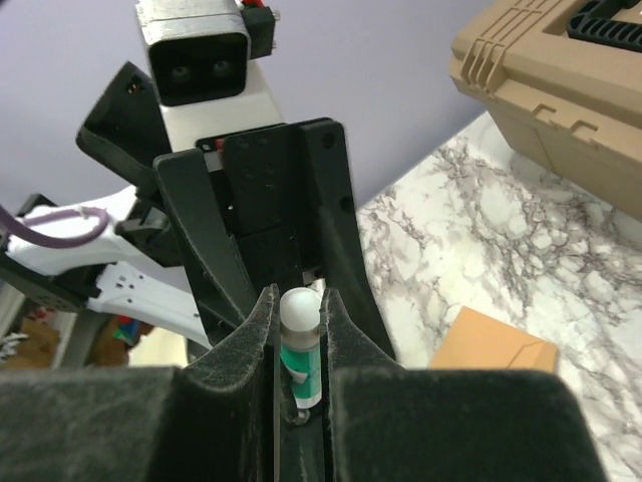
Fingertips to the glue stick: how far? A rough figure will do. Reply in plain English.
Measured at the fingertips, my distance to the glue stick is 1 cm.

